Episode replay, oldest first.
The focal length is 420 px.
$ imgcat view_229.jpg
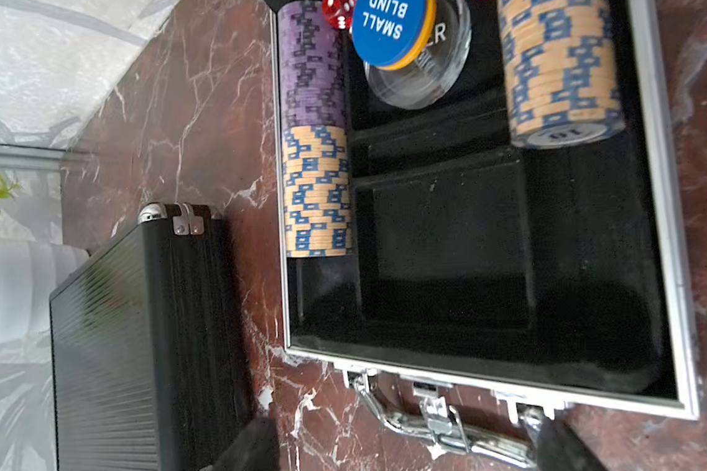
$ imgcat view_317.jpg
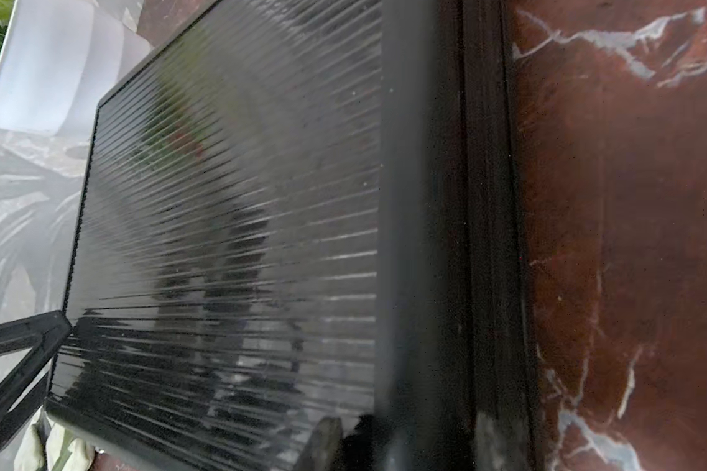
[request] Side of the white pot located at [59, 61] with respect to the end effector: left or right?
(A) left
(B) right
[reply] A
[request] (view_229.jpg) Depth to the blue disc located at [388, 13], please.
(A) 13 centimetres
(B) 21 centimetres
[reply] B
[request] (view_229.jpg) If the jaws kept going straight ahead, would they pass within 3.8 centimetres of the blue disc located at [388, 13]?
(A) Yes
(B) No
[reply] B
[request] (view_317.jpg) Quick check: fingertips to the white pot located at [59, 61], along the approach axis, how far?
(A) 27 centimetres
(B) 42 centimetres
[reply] A
